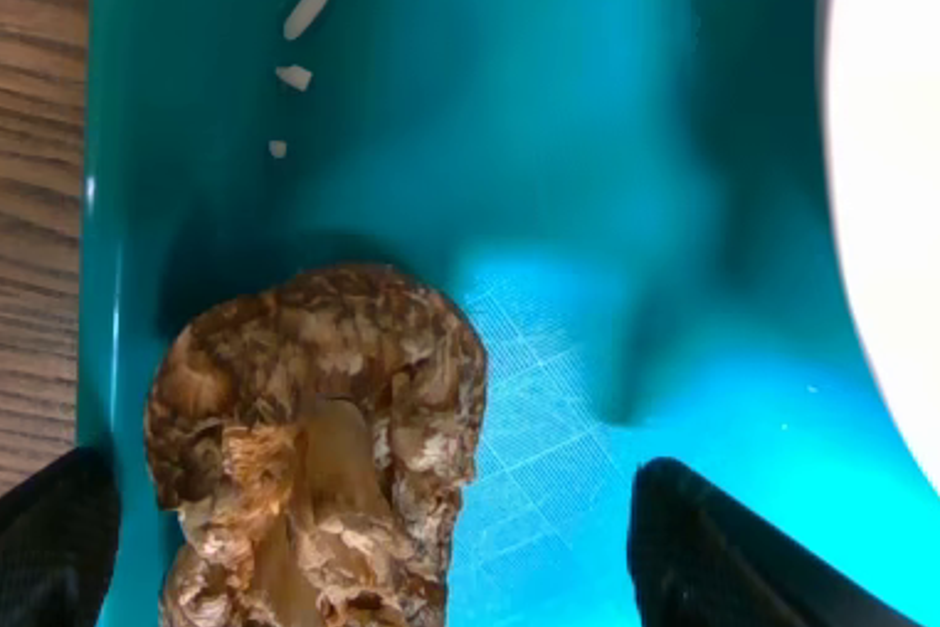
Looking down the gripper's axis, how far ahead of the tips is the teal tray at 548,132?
1.5 cm
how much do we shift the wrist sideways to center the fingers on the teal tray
2.0 cm right
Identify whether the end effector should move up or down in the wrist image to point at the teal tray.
up
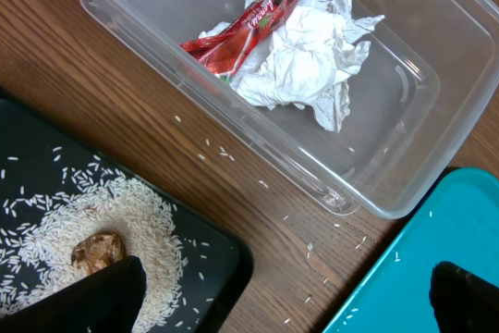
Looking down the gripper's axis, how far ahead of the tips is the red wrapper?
19.5 cm
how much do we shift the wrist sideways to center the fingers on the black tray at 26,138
22.0 cm left
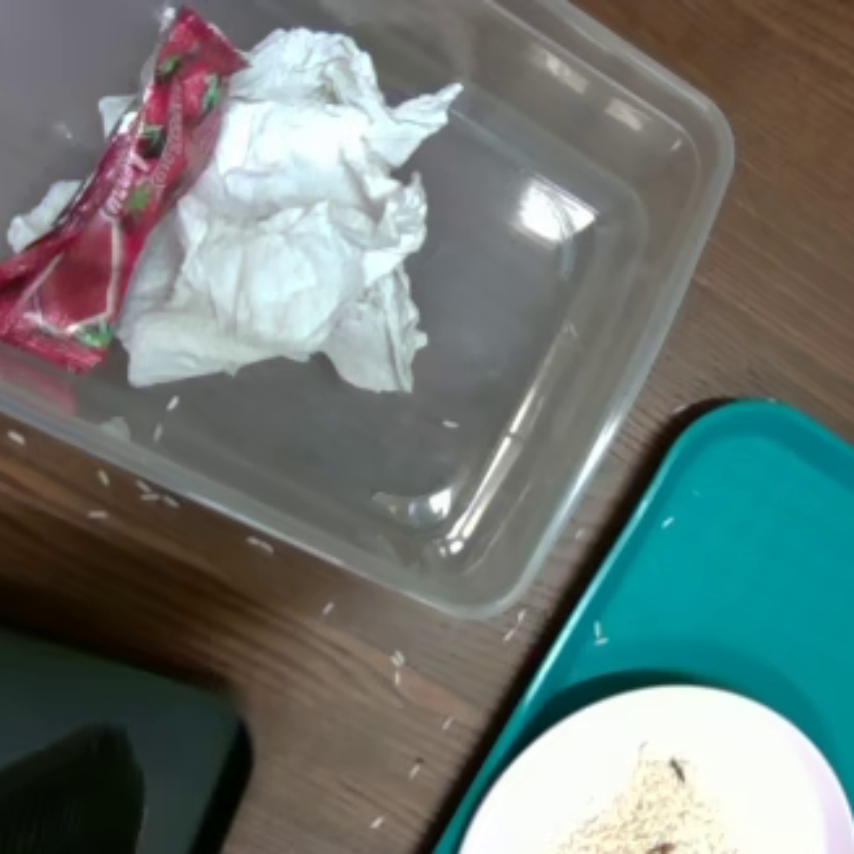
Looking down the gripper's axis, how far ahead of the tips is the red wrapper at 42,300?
21.7 cm
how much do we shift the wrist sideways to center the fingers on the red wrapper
17.5 cm left
